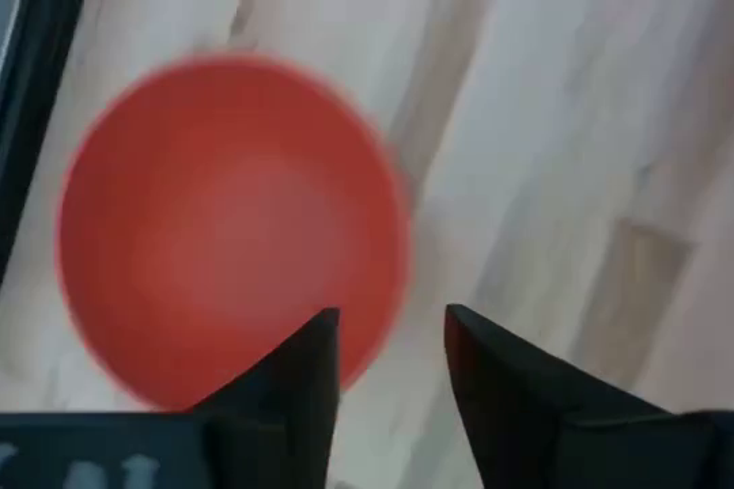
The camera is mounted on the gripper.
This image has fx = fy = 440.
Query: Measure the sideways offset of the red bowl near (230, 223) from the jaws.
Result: left: 7.6 centimetres
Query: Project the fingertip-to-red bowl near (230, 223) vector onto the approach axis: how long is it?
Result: 13.5 centimetres
